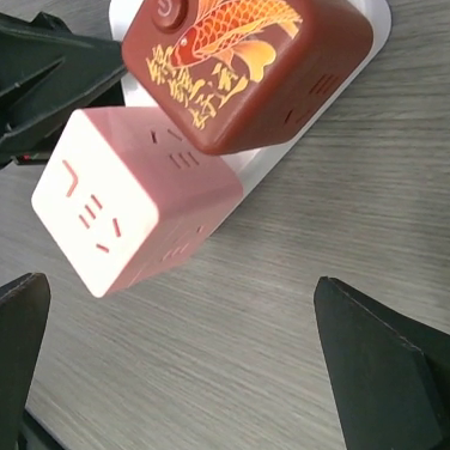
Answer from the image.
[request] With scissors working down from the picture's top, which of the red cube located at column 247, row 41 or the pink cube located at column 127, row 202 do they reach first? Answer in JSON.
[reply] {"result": "the red cube"}
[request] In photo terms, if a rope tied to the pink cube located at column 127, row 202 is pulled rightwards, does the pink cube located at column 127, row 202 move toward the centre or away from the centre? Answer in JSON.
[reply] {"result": "toward the centre"}
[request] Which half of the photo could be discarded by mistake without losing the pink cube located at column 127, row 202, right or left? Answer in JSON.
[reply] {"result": "right"}
